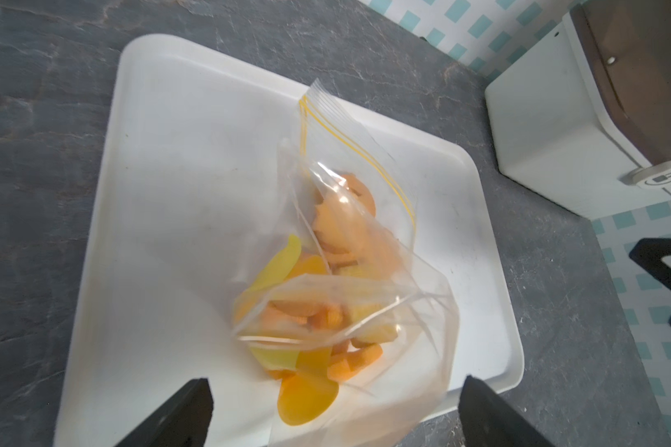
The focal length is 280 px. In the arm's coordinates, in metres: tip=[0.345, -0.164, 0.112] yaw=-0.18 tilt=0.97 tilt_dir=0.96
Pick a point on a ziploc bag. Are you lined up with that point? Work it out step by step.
Ziploc bag: at (358, 355)
Going straight down, the gripper lands at: (252, 378)
Offset right in the image: about 0.049 m
Offset up in the image: about 0.013 m
Image right, in the arm's axes = (cos(yaw), sin(yaw)) = (cos(-0.18), sin(-0.18)) = (0.984, -0.179)
Image up, in the arm's axes = (-sin(yaw), cos(yaw)) = (0.179, 0.984)
Move = offset right * image right + offset up * image up = 0.049 * (0.984, -0.179) + 0.013 * (0.179, 0.984) = (0.051, 0.004) m
Goal = tip + move = (0.345, -0.164) + (0.051, 0.004) = (0.396, -0.160) m
Length of the move = sqrt(0.051^2 + 0.004^2) = 0.051 m
Lined up (within 0.02 m)? 0.051 >= 0.02, so no
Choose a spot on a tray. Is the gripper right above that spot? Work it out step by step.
Tray: at (201, 112)
Going straight down, the gripper lands at: (252, 378)
Offset right in the image: about -0.056 m
Offset up in the image: about 0.171 m
Image right, in the arm's axes = (cos(yaw), sin(yaw)) = (cos(-0.18), sin(-0.18)) = (0.984, -0.179)
Image up, in the arm's axes = (-sin(yaw), cos(yaw)) = (0.179, 0.984)
Move = offset right * image right + offset up * image up = -0.056 * (0.984, -0.179) + 0.171 * (0.179, 0.984) = (-0.024, 0.178) m
Goal = tip + move = (0.345, -0.164) + (-0.024, 0.178) = (0.321, 0.014) m
Length of the move = sqrt((-0.024)^2 + 0.178^2) = 0.180 m
Lined up (within 0.02 m)? 0.180 >= 0.02, so no
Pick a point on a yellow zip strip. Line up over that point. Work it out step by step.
Yellow zip strip: at (396, 187)
Going straight down, the gripper lands at: (252, 378)
Offset right in the image: about 0.134 m
Offset up in the image: about 0.168 m
Image right, in the arm's axes = (cos(yaw), sin(yaw)) = (cos(-0.18), sin(-0.18)) = (0.984, -0.179)
Image up, in the arm's axes = (-sin(yaw), cos(yaw)) = (0.179, 0.984)
Move = offset right * image right + offset up * image up = 0.134 * (0.984, -0.179) + 0.168 * (0.179, 0.984) = (0.162, 0.141) m
Goal = tip + move = (0.345, -0.164) + (0.162, 0.141) = (0.507, -0.023) m
Length of the move = sqrt(0.162^2 + 0.141^2) = 0.215 m
Lined up to begin with (within 0.02 m)? 0.215 >= 0.02, so no
